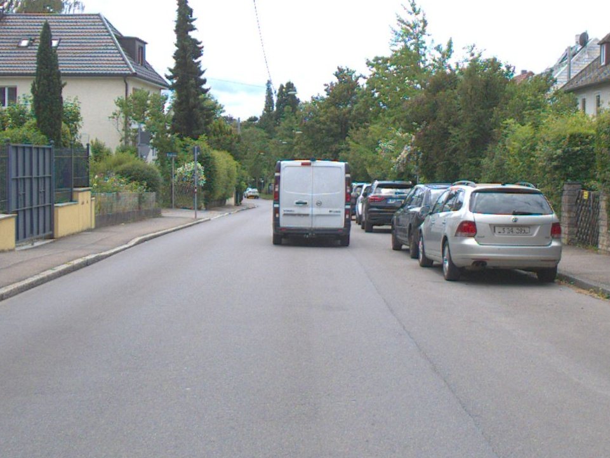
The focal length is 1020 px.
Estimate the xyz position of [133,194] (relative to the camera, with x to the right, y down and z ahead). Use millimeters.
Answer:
(-6396, -1253, 38328)

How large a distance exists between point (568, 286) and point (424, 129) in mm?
24613

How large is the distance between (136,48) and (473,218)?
50700mm

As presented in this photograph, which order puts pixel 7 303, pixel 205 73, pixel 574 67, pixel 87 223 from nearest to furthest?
pixel 7 303 → pixel 87 223 → pixel 574 67 → pixel 205 73

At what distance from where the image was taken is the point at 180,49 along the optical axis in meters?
77.5

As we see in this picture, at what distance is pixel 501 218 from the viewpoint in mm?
15180

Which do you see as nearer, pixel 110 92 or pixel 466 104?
pixel 466 104

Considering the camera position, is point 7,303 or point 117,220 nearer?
point 7,303

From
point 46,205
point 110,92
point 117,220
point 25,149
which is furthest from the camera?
point 110,92

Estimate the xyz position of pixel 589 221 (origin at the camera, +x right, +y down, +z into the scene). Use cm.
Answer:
(643, -17, 2308)

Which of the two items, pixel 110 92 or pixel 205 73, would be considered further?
pixel 205 73

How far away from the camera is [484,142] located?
117 ft

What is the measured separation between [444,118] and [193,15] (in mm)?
46413

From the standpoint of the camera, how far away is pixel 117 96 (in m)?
60.3

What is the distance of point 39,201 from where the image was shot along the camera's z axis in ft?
76.6

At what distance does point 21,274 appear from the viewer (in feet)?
52.3

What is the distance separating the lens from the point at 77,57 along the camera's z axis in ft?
201

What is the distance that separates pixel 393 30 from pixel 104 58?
18.3 metres

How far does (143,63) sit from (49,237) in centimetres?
4176

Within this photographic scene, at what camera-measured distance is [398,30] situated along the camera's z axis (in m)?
55.3

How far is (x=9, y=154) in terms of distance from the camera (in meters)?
20.8

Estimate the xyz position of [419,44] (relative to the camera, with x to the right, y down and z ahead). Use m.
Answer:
(6.05, -9.35, 53.84)

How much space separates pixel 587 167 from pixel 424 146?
17.0 metres
